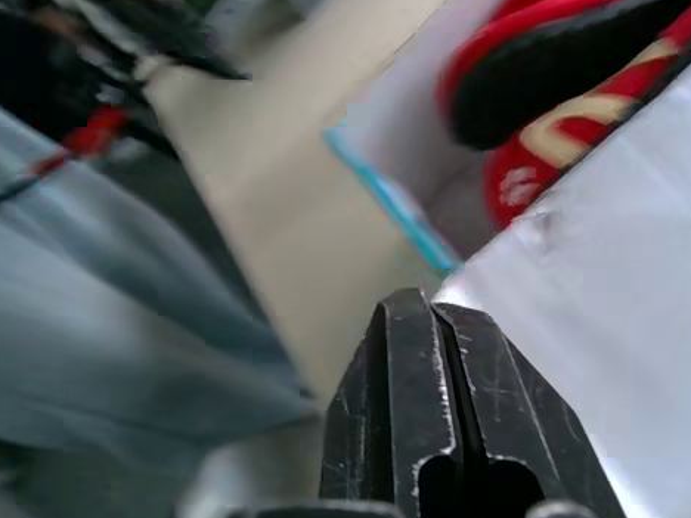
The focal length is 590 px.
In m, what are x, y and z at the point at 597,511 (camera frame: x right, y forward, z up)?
(0.025, 0.054, -0.025)

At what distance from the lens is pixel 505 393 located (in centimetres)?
6.5

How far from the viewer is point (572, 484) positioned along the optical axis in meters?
0.056

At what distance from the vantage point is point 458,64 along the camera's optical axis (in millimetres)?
232

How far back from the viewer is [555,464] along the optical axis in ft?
0.190

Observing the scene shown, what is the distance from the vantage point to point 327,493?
6.0 centimetres

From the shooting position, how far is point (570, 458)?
0.194 feet

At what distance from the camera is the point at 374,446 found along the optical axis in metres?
0.061

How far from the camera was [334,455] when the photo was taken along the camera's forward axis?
0.064 metres

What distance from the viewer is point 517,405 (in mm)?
64
